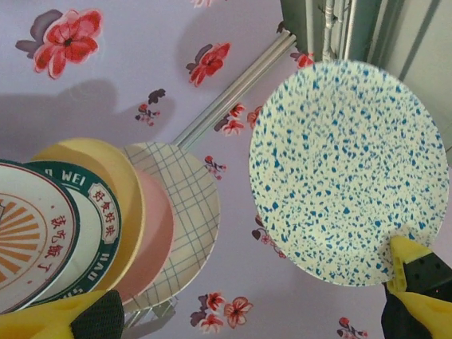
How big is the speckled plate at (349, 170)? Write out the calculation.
Real span ~ 21.9 cm
Edges: (277, 88), (400, 235)
Span in pixels = sqrt((400 - 277)**2 + (235 - 88)**2) = 192 px
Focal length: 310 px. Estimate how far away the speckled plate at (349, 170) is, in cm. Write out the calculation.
Depth = focal length * real span / span in pixels = 310 * 21.9 / 192 = 35.4 cm
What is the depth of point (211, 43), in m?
0.639
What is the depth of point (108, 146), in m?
0.365
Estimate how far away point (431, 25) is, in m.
2.907
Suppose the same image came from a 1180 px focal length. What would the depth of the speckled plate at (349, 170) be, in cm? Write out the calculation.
Depth = focal length * real span / span in pixels = 1180 * 21.9 / 192 = 134.6 cm
